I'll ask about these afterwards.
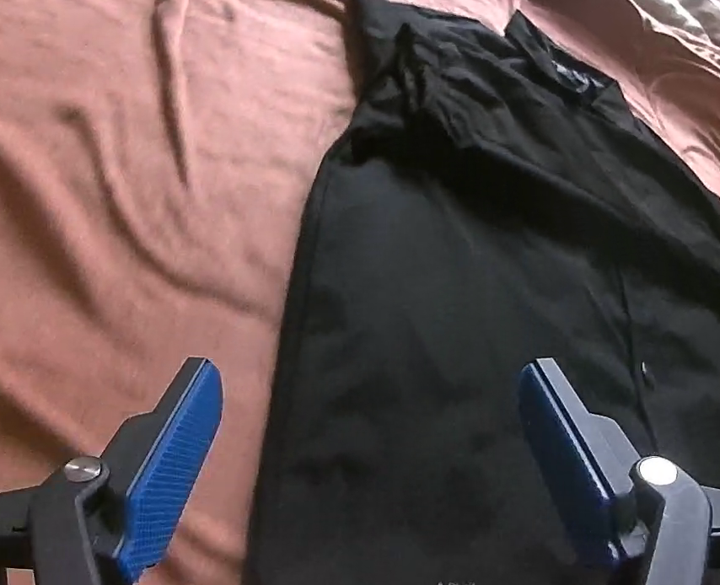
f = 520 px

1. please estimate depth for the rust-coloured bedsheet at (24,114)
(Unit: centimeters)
21.6 cm
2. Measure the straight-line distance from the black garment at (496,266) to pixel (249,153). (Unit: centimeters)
15.7 cm
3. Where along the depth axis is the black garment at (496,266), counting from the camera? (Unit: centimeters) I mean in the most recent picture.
30.0 cm
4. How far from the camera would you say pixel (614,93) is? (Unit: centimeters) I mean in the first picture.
54.7 cm
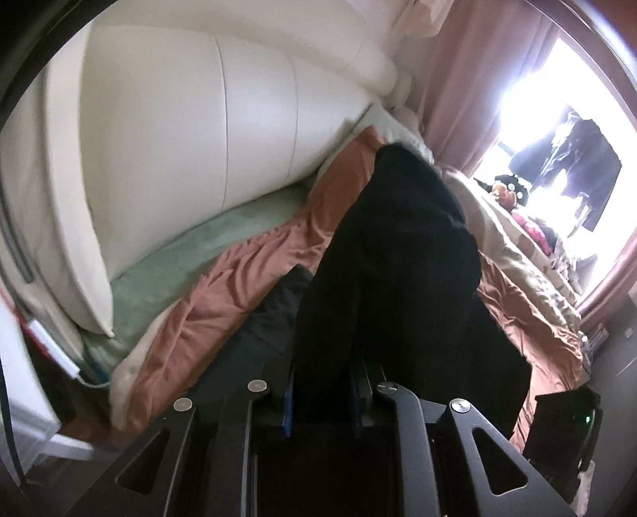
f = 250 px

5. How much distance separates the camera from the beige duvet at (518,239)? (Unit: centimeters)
132.7 cm
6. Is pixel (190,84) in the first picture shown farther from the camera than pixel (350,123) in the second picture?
No
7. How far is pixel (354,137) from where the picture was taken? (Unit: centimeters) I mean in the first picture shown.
30.5 cm
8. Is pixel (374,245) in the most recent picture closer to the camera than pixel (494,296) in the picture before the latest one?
Yes
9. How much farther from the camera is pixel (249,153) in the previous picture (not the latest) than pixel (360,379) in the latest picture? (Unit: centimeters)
19.4 cm
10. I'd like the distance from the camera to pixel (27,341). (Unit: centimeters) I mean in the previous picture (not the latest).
17.5 cm
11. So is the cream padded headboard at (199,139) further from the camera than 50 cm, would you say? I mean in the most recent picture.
No
